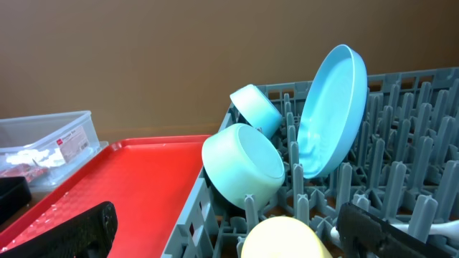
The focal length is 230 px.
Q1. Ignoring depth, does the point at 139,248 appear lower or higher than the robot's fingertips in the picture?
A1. The point at 139,248 is lower in the picture.

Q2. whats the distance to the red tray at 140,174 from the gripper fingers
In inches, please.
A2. The fingertips are 16.5 inches from the red tray at 140,174.

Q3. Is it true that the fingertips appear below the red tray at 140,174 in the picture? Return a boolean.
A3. True.

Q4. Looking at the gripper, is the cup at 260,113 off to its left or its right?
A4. For the cup at 260,113, it's right.

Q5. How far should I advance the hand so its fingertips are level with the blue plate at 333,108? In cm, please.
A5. The blue plate at 333,108 is 25.3 centimeters ahead.

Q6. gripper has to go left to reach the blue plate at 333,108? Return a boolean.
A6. false

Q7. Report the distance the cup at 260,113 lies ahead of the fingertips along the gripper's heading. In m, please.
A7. The cup at 260,113 is 0.315 meters ahead.

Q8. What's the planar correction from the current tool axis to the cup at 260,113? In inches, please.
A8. The sideways and vertical offset from the gripper's axis to the cup at 260,113 is 2.2 inches right and 3.0 inches down.

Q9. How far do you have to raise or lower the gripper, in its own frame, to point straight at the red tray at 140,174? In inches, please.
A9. The up/down offset of the red tray at 140,174 from the tool axis, in the tool frame, is 8.2 inches down.

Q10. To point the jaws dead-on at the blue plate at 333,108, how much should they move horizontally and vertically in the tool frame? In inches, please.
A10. The alignment correction needed for the blue plate at 333,108 in the gripper's own frame is 6.1 inches right and 1.7 inches down.

